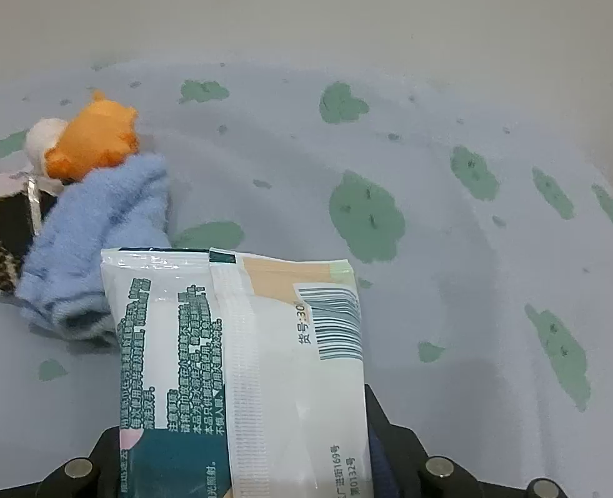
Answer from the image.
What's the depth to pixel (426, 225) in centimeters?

23.4 centimeters.

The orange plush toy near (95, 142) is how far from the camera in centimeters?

19.0 centimeters.

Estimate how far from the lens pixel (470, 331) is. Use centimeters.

18.2 centimeters.

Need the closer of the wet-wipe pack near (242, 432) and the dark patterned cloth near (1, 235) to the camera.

The wet-wipe pack.

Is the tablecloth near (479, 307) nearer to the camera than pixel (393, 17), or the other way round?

The tablecloth near (479, 307).

